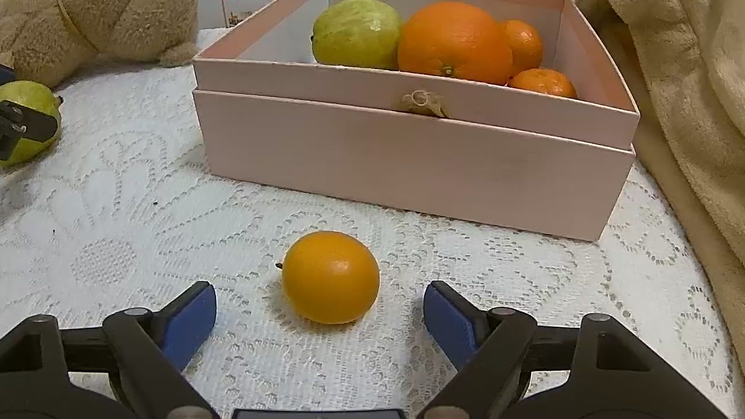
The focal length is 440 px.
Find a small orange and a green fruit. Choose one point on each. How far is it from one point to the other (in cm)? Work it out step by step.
Small orange: at (331, 278), depth ≈ 14.2 cm
Green fruit: at (357, 33), depth ≈ 26.1 cm
Difference across the image ≈ 12.9 cm
Depth difference = 26.1 − 14.2 = 11.9 cm
Distance = √(difference across the image² + depth difference²) = √(12.9² + 11.9²) = 17.6 cm
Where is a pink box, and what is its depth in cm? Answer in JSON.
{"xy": [407, 167], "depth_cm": 18.5}
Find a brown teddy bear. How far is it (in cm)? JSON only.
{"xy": [97, 9], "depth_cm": 30.6}
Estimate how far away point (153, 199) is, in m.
0.219
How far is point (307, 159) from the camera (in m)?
0.201
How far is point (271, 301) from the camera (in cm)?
16.7
